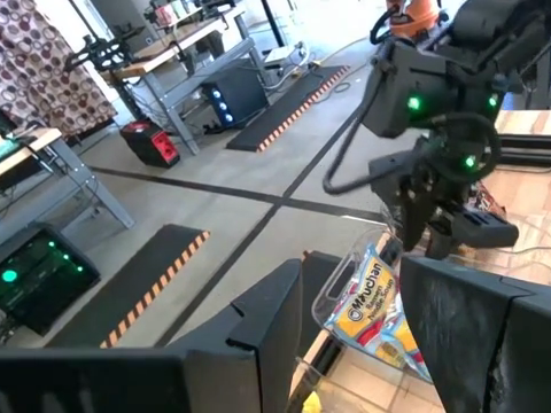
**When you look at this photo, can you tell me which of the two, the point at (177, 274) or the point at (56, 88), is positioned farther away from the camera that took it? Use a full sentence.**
Given the point at (177, 274) and the point at (56, 88), the farther one from the lens is the point at (56, 88).

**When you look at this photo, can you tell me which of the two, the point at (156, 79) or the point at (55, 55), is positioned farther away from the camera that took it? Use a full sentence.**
Given the point at (156, 79) and the point at (55, 55), the farther one from the lens is the point at (55, 55).

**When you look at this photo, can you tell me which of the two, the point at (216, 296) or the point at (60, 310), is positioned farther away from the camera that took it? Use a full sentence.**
Given the point at (216, 296) and the point at (60, 310), the farther one from the lens is the point at (60, 310).

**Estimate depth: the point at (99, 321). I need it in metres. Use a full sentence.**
The camera is separated from the point at (99, 321) by 2.27 meters.

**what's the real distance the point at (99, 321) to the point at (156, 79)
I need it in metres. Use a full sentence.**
The segment joining the point at (99, 321) and the point at (156, 79) has a length of 1.94 meters.

